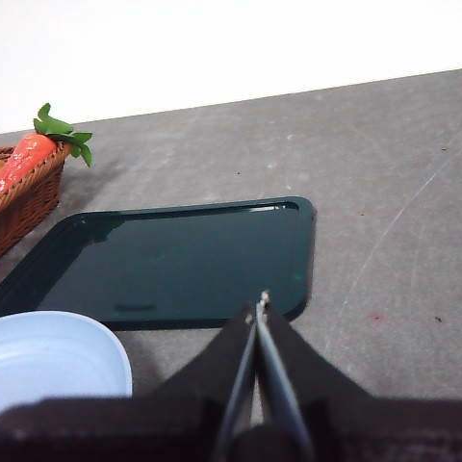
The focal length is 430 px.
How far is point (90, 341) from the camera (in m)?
0.283
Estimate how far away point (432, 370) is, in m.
0.244
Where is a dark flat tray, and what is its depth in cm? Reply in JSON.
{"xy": [173, 265], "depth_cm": 36.5}
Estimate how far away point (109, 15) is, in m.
0.695
